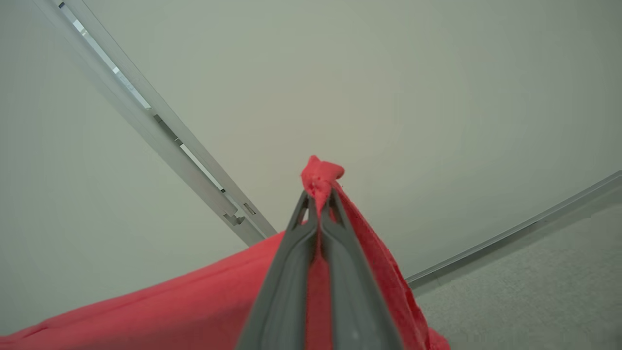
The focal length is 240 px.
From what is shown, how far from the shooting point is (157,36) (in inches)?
16.13

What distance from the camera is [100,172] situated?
1.636 feet

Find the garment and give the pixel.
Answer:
[194, 301]

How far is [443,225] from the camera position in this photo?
59.1 centimetres

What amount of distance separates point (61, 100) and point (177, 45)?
25.5cm

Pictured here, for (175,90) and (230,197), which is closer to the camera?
(175,90)

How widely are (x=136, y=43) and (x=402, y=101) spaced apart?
503 millimetres

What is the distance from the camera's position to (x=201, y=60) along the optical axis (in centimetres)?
42.9

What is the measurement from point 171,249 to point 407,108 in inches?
24.91

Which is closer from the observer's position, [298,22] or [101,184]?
[298,22]

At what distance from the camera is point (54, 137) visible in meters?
0.459

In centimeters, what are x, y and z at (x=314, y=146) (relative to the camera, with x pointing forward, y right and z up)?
(50.0, 0.5, 5.6)

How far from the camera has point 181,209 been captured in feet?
1.780

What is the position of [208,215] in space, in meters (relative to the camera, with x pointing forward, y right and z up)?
(0.551, -0.239, -0.096)

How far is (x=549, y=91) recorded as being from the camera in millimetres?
484

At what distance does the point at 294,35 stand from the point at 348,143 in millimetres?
224

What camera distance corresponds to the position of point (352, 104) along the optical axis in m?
0.472

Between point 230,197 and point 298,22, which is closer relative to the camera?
point 298,22
